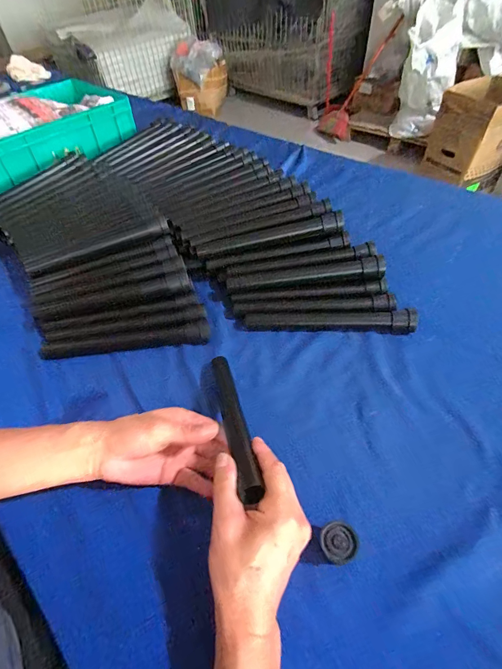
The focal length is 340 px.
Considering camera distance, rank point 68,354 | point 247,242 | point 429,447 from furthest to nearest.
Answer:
point 247,242 > point 68,354 > point 429,447

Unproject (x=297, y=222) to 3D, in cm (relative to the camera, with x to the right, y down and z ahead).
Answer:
(7.8, -18.6, 57.7)

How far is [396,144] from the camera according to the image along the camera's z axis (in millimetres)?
2221

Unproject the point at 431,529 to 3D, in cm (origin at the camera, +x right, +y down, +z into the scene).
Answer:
(17.9, 19.3, 33.1)

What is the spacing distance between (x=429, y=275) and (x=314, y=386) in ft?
0.96

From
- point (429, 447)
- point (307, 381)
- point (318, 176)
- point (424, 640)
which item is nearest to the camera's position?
point (424, 640)

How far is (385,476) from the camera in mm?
372

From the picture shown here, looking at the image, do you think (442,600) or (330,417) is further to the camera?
(330,417)

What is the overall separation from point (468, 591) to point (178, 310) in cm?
46.9

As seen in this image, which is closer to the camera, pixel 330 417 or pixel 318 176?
pixel 330 417

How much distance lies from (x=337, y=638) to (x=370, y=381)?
27.0cm

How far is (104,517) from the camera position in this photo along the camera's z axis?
37.2cm

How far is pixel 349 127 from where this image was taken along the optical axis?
91.51 inches

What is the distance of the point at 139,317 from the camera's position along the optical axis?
1.737ft

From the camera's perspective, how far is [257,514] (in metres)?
0.27

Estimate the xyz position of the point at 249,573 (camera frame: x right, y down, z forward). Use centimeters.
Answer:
(-0.1, 18.1, 24.9)

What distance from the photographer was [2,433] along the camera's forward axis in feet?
1.11

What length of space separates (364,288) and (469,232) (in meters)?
0.25

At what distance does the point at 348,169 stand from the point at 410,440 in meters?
0.68

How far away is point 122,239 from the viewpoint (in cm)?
58.5

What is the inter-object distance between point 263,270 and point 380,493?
361 millimetres

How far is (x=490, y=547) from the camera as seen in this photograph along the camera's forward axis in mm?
316

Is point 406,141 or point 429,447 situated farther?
point 406,141
